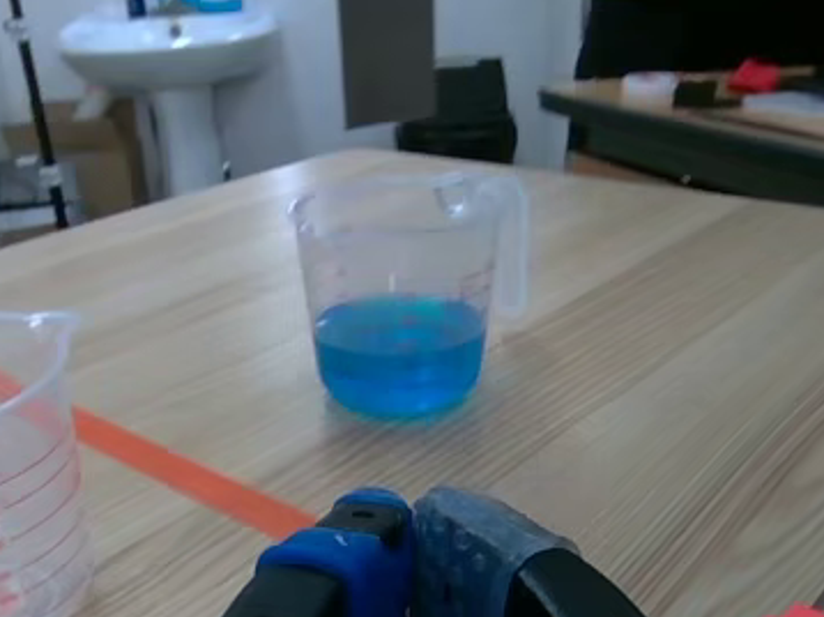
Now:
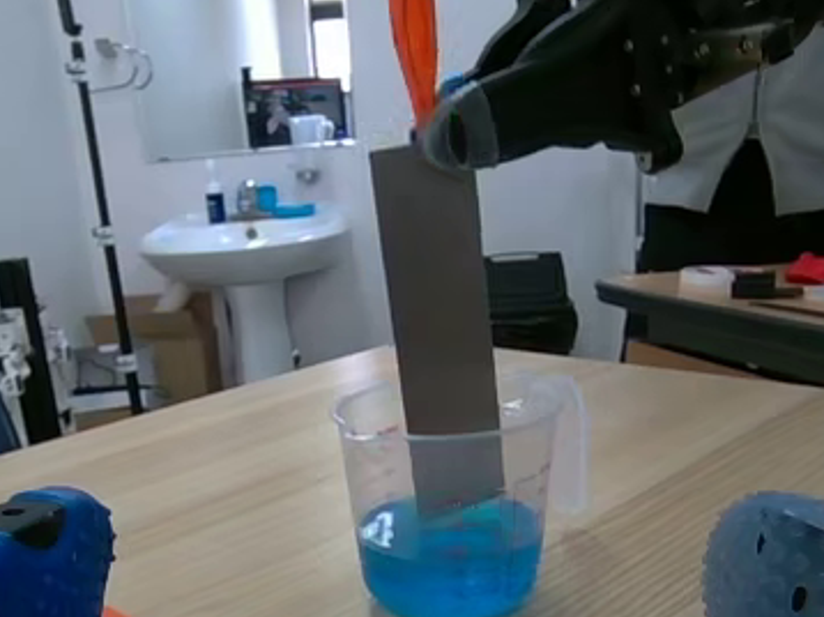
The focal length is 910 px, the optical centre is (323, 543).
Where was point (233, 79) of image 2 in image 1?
out of view
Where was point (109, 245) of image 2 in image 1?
[23, 41]
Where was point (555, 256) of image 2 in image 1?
[496, 63]
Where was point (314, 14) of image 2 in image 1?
out of view
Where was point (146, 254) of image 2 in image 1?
[63, 53]
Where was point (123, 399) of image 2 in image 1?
[47, 215]
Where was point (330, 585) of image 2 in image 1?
[286, 384]
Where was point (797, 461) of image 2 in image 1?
[723, 268]
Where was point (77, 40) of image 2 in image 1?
out of view
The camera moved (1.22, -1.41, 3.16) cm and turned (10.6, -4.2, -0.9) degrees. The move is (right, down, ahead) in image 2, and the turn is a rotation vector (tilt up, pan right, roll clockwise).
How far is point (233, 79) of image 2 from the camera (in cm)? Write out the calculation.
Match in image 1: out of view, so can't triangulate
Depth by eye ≈ 256.4 cm
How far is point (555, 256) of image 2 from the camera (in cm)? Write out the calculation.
Match in image 1: (496, 63)
Lens distortion: small
With the camera's turn undone = (496, 63) rotated by (-10.6, 4.2, 0.9) degrees = (557, 258)
Parallax in x = 557 − 555 = 2 px, too small to triangulate
Depth by eye ≈ 216.1 cm
